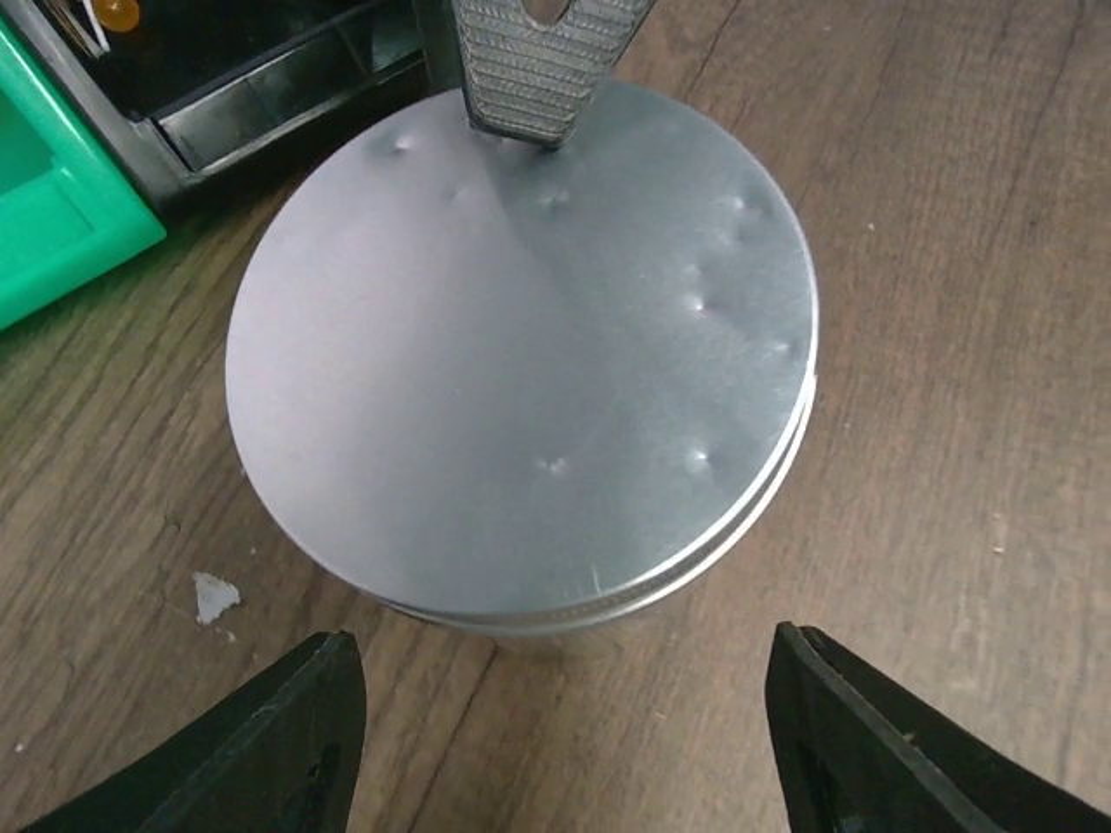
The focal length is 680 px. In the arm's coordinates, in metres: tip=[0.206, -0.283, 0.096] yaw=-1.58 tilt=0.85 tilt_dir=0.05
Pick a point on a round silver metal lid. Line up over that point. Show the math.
Round silver metal lid: at (523, 365)
Spot straight below the gripper: (590, 691)
Gap right in the image: about -0.004 m
Gap up in the image: about 0.038 m
Image right, in the arm's axes = (cos(yaw), sin(yaw)) = (cos(-1.58), sin(-1.58)) = (-0.009, -1.000)
Image up, in the arm's axes = (-sin(yaw), cos(yaw)) = (1.000, -0.009)
Move = gap right * image right + gap up * image up = -0.004 * (-0.009, -1.000) + 0.038 * (1.000, -0.009) = (0.038, 0.004) m
Goal = tip + move = (0.206, -0.283) + (0.038, 0.004) = (0.244, -0.279) m
Distance to move = sqrt(0.038^2 + 0.004^2) = 0.038 m
Lined up already (within 0.02 m)? 0.038 >= 0.02, so no
